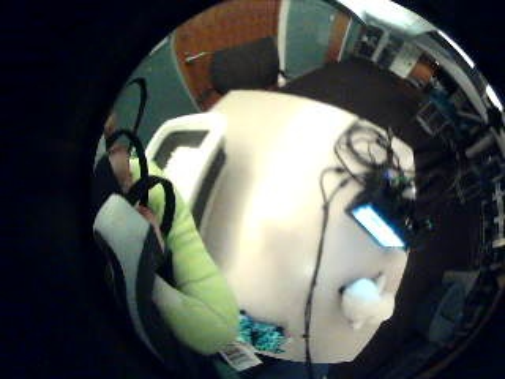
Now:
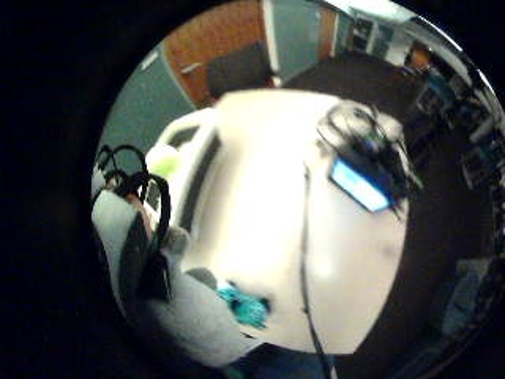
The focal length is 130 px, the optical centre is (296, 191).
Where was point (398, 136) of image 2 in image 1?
[410, 165]
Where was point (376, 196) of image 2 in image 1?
[393, 238]
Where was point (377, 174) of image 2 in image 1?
[401, 222]
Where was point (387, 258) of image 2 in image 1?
[387, 284]
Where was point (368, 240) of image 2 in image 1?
[373, 270]
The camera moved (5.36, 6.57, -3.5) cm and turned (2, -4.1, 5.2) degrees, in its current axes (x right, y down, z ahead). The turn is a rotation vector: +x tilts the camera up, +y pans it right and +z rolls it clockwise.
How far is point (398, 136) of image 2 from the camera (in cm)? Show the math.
Same point in image 1: (410, 165)
Lens distortion: too large to triangulate
Depth ≈ 32.6 cm
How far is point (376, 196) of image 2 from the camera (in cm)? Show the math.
Same point in image 1: (393, 238)
Lens distortion: too large to triangulate
Depth ≈ 19.6 cm
